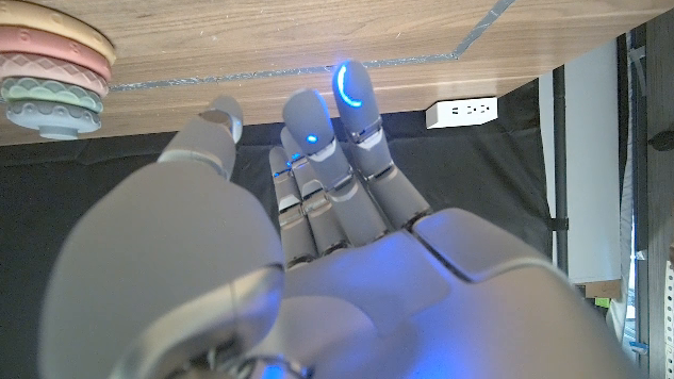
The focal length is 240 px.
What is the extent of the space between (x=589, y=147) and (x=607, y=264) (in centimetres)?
61.8

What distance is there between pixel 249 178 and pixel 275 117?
163 mm

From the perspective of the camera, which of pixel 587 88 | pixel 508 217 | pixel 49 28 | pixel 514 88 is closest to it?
pixel 49 28

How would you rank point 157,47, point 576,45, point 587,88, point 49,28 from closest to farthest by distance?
point 49,28
point 157,47
point 576,45
point 587,88

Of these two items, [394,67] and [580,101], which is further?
[580,101]

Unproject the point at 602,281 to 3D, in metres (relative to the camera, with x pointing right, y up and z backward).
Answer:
(1.543, -0.494, -1.419)

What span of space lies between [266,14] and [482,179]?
593 mm

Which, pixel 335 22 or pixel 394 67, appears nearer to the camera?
pixel 335 22

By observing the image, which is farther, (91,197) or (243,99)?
(91,197)

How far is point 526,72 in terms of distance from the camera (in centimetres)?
44.3

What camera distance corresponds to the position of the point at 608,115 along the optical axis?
1.37 metres

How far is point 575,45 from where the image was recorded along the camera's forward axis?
0.36m

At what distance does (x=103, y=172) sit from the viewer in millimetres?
599

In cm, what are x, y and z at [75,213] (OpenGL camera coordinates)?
(-68.0, -5.7, -59.9)

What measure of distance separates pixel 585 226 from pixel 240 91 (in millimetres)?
1875

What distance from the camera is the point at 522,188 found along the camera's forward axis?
0.58m

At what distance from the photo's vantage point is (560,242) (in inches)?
21.33

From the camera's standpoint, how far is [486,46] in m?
0.34

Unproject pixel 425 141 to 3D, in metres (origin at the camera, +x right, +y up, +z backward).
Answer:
(0.229, 0.115, -0.627)

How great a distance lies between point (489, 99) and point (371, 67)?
349mm

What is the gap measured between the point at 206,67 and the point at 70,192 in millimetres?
605

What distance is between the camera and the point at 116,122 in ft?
1.64

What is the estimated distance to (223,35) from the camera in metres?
0.26
